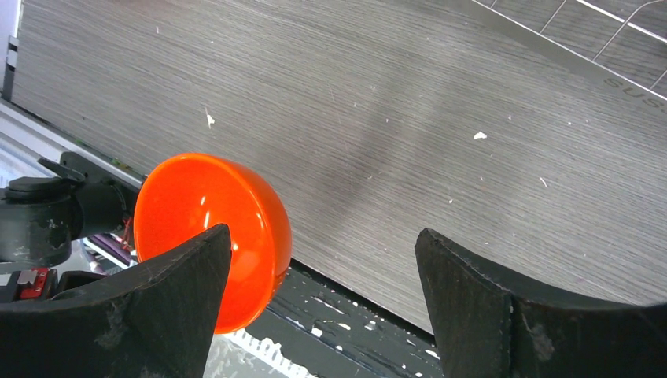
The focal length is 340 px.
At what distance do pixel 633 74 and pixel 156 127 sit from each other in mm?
463

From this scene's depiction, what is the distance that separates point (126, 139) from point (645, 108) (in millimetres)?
521

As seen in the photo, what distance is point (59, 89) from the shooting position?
1.456ft

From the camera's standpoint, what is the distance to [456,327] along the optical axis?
0.337 feet

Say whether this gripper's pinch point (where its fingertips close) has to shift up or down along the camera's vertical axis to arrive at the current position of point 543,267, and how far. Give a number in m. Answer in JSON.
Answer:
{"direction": "down", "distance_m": 0.046}

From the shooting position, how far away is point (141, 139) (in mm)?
413

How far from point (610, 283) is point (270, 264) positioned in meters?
0.283

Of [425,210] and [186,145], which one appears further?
[186,145]

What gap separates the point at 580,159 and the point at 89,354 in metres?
0.333

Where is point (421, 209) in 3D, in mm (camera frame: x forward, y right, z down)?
(320, 87, 15)

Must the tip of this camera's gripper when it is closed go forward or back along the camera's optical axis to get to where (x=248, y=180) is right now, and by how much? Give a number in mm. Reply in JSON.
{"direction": "forward", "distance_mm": 36}

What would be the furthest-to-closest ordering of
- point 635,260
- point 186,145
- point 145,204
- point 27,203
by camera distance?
point 186,145
point 27,203
point 635,260
point 145,204

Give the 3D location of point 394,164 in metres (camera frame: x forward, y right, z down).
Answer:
(0.322, 0.061, -0.028)

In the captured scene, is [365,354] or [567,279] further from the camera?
[365,354]

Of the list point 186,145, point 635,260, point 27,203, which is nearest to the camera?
point 635,260

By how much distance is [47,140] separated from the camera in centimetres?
45.8

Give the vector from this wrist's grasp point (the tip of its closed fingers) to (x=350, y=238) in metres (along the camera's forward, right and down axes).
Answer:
(0.197, 0.024, 0.027)

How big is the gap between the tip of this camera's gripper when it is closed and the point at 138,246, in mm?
142

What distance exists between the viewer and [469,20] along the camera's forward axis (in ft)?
0.937

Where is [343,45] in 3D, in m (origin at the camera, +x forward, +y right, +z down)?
(0.321, 0.013, -0.140)

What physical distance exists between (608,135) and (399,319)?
24.5cm

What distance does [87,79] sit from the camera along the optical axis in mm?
426

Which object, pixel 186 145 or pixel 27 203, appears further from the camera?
pixel 186 145

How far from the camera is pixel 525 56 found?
0.907 ft

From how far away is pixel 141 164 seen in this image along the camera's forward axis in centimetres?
41.9

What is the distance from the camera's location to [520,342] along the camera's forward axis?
69 mm

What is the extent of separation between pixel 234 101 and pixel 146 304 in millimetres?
318
